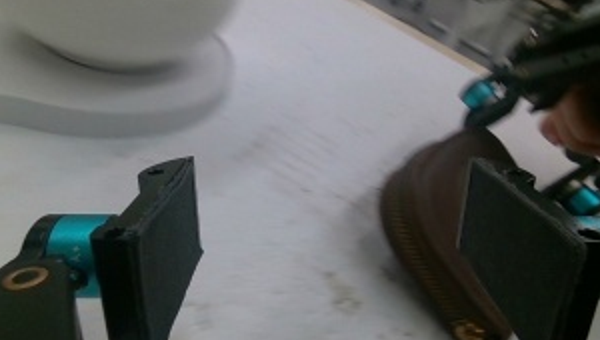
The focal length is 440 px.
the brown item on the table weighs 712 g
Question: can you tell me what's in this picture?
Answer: two dark gripper jaws are over a smudged white table, with a brown zippered item that looks like a pouch on the right, a blurry white object at the upper left and part of another gripper and a hand at the upper right.

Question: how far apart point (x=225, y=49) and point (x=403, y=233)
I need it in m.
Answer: 0.182

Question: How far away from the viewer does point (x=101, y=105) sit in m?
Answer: 0.205

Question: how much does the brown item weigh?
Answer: 712 g

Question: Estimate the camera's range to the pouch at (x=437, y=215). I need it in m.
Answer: 0.192

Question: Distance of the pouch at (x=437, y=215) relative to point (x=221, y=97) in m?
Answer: 0.143

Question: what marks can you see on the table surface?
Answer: faint smudges and scuffs

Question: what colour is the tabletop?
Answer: white

